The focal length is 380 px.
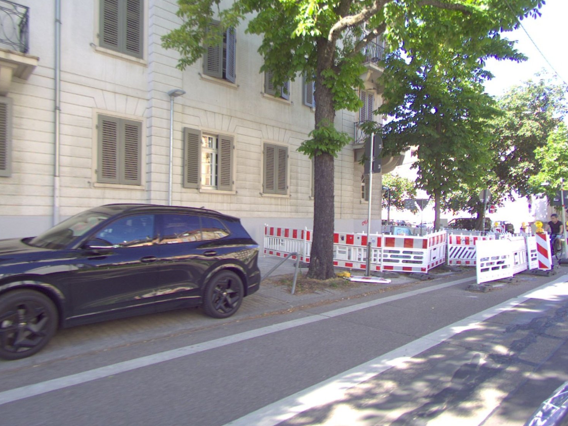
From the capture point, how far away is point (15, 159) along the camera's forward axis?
7.93m

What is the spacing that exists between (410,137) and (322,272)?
267 inches

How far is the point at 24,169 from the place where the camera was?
26.5ft

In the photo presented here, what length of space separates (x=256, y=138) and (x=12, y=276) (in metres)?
9.81

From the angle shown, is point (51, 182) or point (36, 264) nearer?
point (36, 264)

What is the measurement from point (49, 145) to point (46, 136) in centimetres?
20

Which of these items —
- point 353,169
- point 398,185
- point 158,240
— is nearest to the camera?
point 158,240

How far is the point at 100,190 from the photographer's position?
9276mm

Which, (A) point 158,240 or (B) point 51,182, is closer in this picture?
(A) point 158,240

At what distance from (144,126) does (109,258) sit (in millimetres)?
6597

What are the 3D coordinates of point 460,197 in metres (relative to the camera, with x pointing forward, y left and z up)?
(34.46, -15.23, 1.27)

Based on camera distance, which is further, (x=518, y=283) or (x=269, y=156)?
(x=269, y=156)

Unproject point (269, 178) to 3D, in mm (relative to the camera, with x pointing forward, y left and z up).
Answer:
(13177, 532, 1156)

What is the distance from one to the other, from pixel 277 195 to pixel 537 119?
2778 centimetres

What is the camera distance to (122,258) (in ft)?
14.7

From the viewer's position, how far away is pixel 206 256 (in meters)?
5.41

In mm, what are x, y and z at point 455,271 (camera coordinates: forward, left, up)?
(11903, -5092, -1674)

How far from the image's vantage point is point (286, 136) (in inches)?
544

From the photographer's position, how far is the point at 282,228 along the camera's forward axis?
11.8 meters

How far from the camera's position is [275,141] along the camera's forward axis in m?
13.4

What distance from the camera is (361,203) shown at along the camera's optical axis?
1776 cm

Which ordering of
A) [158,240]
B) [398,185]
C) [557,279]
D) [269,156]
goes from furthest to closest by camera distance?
[398,185] > [269,156] > [557,279] > [158,240]

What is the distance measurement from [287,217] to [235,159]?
299 cm
